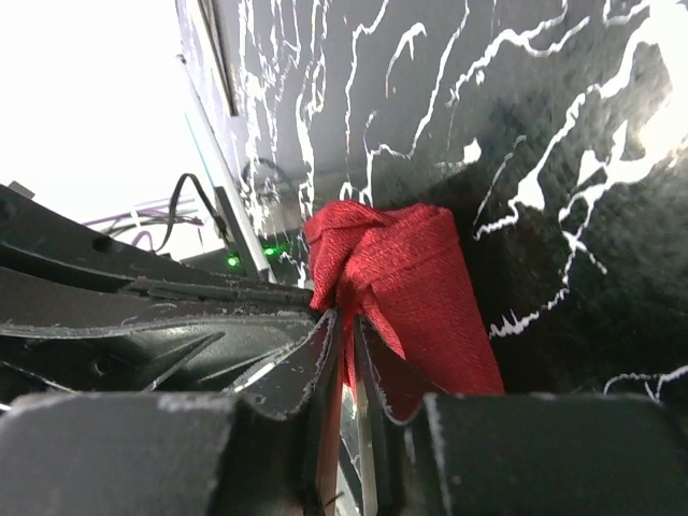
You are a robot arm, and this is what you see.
> what is distance of pixel x=370, y=263 to the camera
Report lengths in mm.
123mm.
> Is pixel x=198, y=90 nearer than 800mm to the camera or not? Write 1 for yes and 0 for no.
1
> does pixel x=583, y=165 sit further than 30mm away from the lens
Write 1 for yes and 0 for no.
1
